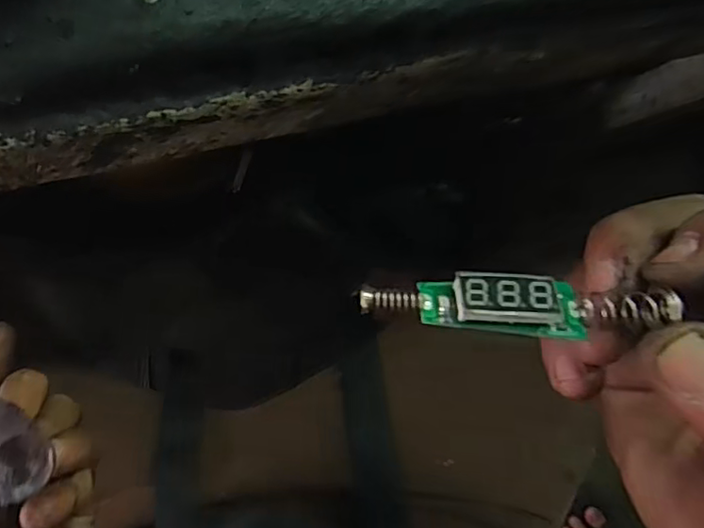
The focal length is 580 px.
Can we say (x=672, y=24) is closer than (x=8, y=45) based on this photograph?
No

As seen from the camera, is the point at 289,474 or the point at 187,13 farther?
the point at 289,474

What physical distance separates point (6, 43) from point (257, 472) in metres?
0.345

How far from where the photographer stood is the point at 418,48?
0.234 meters

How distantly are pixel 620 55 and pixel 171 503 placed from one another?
0.376m

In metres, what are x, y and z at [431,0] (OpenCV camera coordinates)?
(0.028, -0.098, 0.213)

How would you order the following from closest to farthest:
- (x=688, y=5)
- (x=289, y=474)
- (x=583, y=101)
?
(x=688, y=5), (x=289, y=474), (x=583, y=101)

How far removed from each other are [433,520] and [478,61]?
13.28 inches

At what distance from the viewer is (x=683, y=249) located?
0.161 metres

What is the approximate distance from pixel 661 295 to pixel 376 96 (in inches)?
5.63

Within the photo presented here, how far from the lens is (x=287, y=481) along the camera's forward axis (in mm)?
437

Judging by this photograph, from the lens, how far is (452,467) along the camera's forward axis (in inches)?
18.37

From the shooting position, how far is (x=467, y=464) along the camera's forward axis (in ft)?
1.524

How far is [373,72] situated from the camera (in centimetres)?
23.8

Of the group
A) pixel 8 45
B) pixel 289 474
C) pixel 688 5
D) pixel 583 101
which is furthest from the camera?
pixel 583 101

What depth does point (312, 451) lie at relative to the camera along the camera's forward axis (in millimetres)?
460

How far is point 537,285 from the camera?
15.5 cm

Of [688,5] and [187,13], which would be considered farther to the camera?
[688,5]

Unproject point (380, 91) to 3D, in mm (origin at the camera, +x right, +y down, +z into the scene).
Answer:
(11, -77, 255)

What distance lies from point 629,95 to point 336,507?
51.7 cm

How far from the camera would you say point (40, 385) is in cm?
28.4

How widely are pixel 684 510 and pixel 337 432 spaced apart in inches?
11.53

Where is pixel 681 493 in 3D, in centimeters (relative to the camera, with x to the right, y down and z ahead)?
(9.6, 6.7, 20.9)
